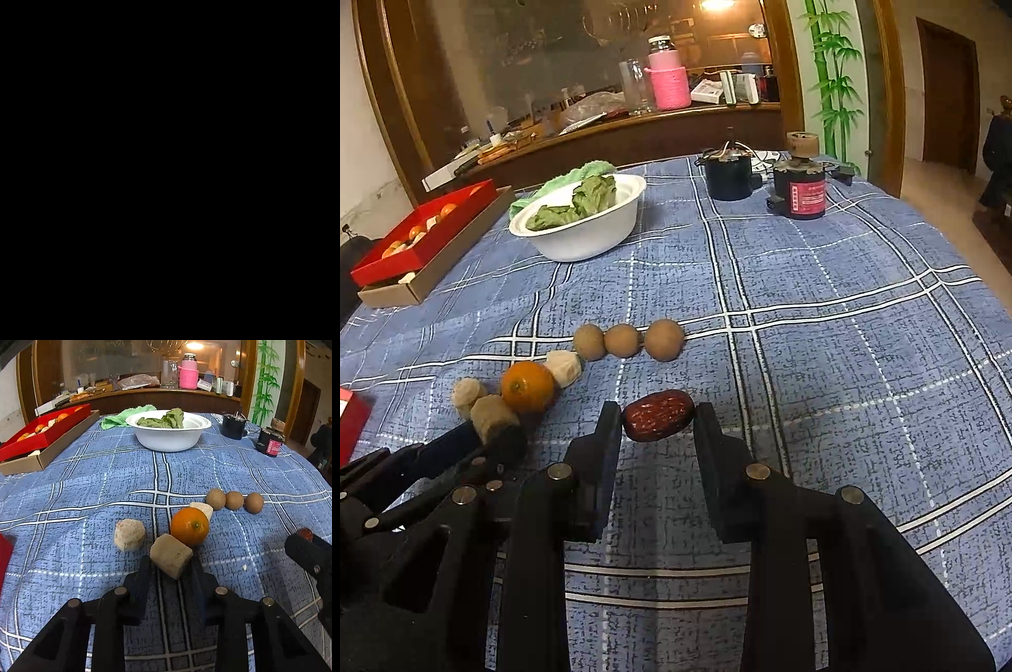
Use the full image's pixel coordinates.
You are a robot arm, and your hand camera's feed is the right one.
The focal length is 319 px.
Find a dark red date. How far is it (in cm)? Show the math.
Position in the image: (658, 423)
Edge pixels: (653, 393), (665, 438)
Apparent size = √((665 - 653)² + (438 - 393)²) = 47 px
Real size ≈ 1.8 cm
Distance from the camera = focal length · real size / apparent size = 319 · 1.8 / 47 = 12.2 cm
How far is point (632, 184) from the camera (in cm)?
31.8
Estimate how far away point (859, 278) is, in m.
0.204
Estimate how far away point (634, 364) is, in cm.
20.0
